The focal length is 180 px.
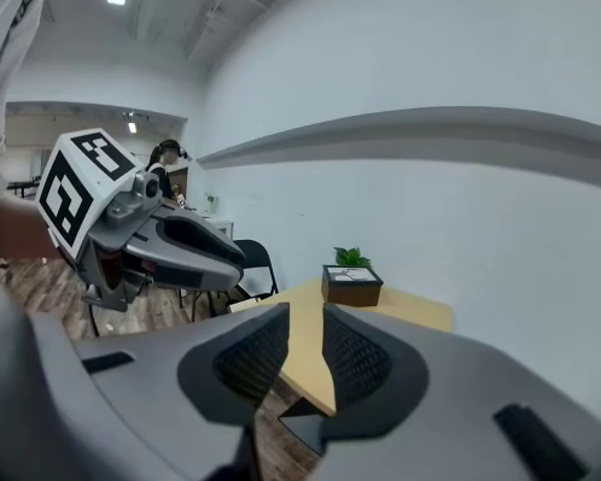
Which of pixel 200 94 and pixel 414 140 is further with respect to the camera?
pixel 200 94

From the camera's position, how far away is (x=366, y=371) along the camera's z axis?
0.07m

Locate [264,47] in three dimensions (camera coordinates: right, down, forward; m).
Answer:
(-0.336, -1.696, 1.076)

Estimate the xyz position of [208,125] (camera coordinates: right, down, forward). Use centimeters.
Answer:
(-125.4, -149.3, 198.9)

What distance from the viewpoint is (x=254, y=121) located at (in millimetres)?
1213

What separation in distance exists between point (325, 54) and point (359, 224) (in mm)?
987

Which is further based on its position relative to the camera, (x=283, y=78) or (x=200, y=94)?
(x=200, y=94)

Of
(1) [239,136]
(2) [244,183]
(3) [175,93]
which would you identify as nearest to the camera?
(1) [239,136]

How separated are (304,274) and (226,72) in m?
2.51

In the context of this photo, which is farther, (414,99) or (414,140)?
(414,140)

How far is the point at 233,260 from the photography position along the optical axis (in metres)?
0.18

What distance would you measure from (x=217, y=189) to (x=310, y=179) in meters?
1.56

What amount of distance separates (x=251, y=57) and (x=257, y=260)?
191.9cm

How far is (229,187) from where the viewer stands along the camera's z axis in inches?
74.42

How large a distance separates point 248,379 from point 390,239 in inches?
33.27

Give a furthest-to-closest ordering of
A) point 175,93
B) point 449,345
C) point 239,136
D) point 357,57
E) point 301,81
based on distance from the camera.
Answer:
point 175,93 → point 239,136 → point 301,81 → point 357,57 → point 449,345

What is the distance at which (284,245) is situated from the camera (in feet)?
4.37

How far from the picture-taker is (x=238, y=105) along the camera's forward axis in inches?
54.96

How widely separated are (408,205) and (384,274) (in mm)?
343

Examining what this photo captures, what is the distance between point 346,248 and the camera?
0.97m

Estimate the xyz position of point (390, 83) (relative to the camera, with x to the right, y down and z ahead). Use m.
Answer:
(0.367, -0.623, 0.526)

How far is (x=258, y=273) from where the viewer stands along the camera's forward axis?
5.331 feet

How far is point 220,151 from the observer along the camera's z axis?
1.71m
